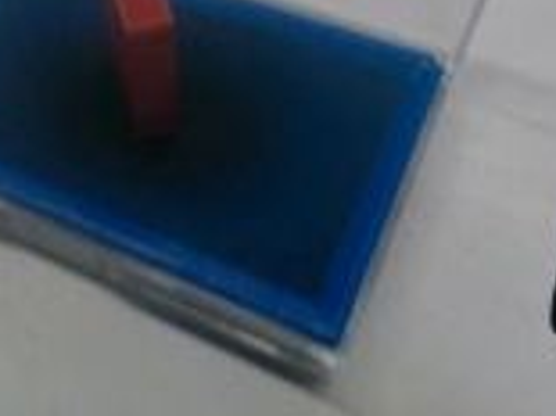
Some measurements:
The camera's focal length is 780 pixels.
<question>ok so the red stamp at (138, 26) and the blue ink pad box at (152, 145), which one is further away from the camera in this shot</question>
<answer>The blue ink pad box.</answer>
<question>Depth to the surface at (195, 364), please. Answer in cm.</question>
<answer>18.5 centimetres.</answer>
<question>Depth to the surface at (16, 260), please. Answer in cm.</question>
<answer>19.2 centimetres.</answer>
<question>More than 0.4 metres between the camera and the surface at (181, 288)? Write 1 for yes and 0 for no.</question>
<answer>0</answer>
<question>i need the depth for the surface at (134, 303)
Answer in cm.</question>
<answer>19.0 centimetres.</answer>
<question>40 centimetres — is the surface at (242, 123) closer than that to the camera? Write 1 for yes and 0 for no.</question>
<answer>1</answer>
